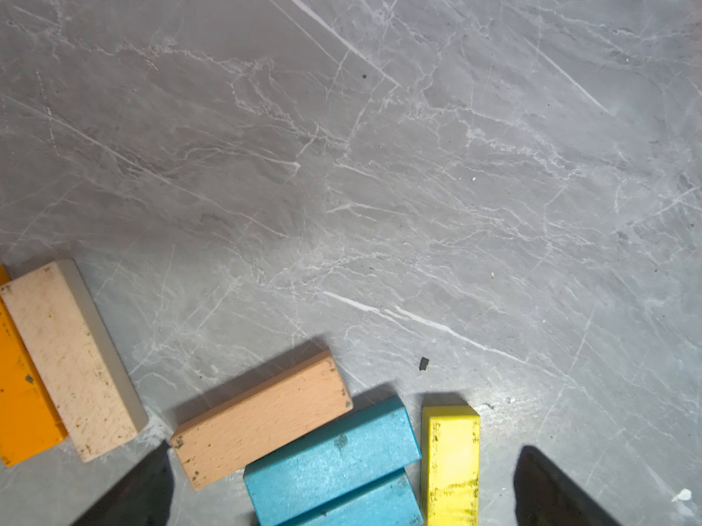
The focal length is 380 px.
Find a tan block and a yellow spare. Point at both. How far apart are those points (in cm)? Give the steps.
Tan block: pixel (262, 418), depth ≈ 19.1 cm
Yellow spare: pixel (452, 498), depth ≈ 20.4 cm
Gap in the image plane ≈ 11.0 cm
Depth gap = 20.4 − 19.1 = 1.3 cm
Straight-line distance = √(gap in the image plane² + depth gap²) = √(11.0² + 1.3²) = 11.1 cm
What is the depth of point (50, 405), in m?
0.18
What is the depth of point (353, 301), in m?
0.21
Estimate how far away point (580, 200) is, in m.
0.22
